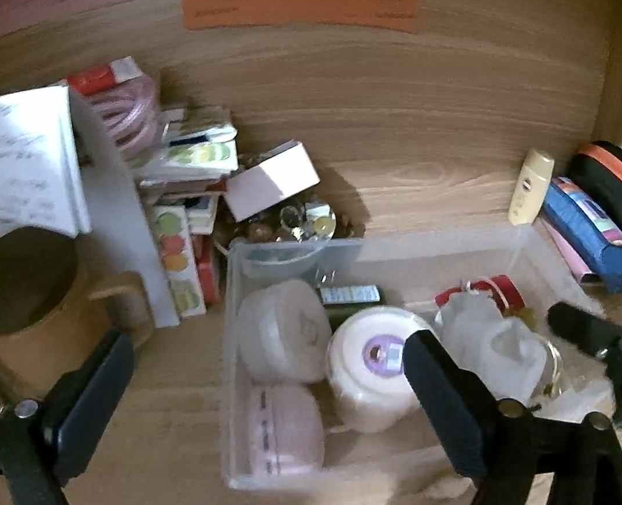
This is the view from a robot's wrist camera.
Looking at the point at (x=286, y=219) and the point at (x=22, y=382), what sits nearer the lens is the point at (x=22, y=382).
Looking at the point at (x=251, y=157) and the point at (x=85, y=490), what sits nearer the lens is the point at (x=85, y=490).
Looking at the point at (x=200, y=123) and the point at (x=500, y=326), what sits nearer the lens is the point at (x=500, y=326).
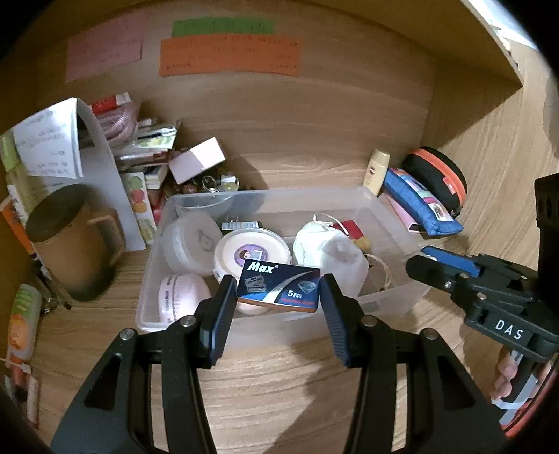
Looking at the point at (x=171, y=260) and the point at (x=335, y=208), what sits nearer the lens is the point at (x=171, y=260).
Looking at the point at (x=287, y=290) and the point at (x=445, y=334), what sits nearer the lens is the point at (x=287, y=290).
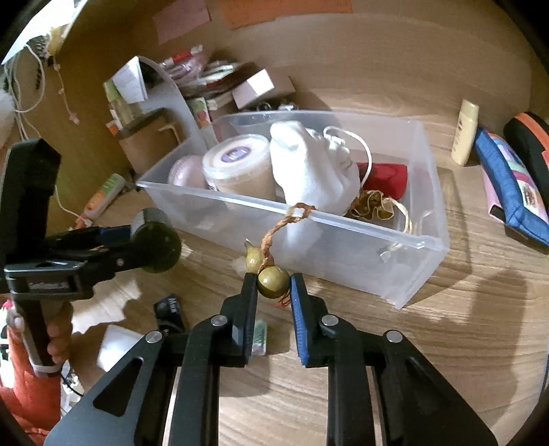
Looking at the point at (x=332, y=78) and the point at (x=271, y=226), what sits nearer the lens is the point at (x=271, y=226).
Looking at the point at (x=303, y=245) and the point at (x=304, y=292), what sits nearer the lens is the point at (x=304, y=292).
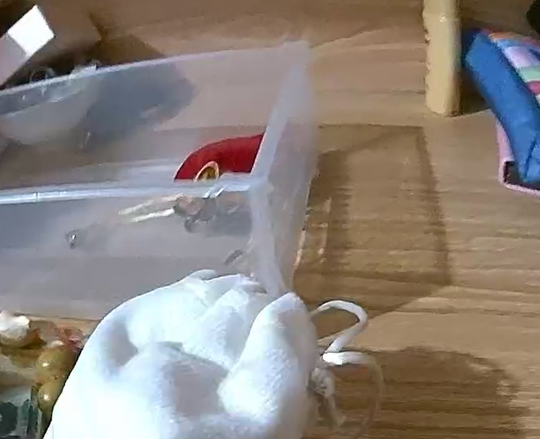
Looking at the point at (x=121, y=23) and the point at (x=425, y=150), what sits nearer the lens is the point at (x=425, y=150).
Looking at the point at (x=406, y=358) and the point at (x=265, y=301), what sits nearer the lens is the point at (x=265, y=301).
